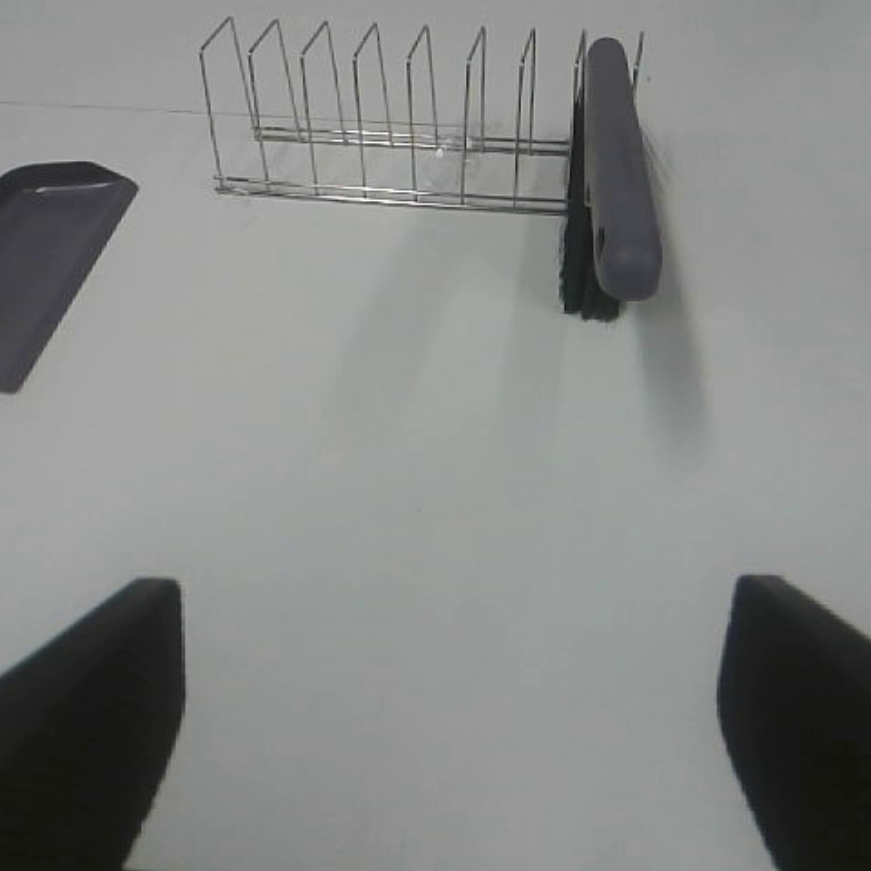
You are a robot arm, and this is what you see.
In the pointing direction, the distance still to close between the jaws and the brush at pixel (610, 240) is 28.3 cm.
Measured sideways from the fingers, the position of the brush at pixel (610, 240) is 7.3 cm to the right.
